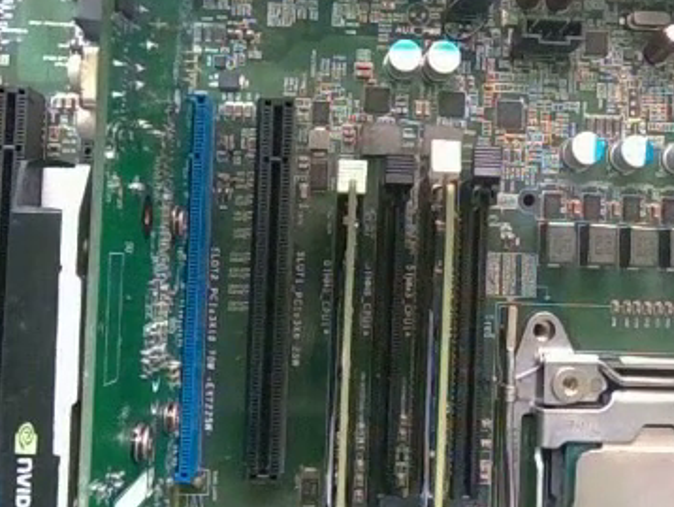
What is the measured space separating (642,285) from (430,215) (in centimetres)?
5.8

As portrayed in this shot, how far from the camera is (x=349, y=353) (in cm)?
17.7

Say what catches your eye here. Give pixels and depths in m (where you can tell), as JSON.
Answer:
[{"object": "RAM stick", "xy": [447, 349]}, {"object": "CPU socket", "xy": [654, 453], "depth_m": 0.177}]

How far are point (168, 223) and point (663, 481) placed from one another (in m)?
0.131

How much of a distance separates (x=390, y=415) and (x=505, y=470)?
32 millimetres

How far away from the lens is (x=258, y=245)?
179 millimetres

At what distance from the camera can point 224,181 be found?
0.611 feet

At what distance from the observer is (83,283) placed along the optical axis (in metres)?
0.117

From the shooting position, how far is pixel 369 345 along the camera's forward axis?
18.2cm

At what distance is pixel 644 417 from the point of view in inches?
7.01

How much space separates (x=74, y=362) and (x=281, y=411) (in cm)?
7.3

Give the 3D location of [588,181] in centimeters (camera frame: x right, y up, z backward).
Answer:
(6.4, 1.8, -18.6)

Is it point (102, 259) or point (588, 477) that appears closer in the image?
point (102, 259)

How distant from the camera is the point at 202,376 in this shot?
184 millimetres

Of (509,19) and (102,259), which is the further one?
(509,19)

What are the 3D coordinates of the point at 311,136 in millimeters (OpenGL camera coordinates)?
(-6, 29, -186)

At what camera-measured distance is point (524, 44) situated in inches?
7.07
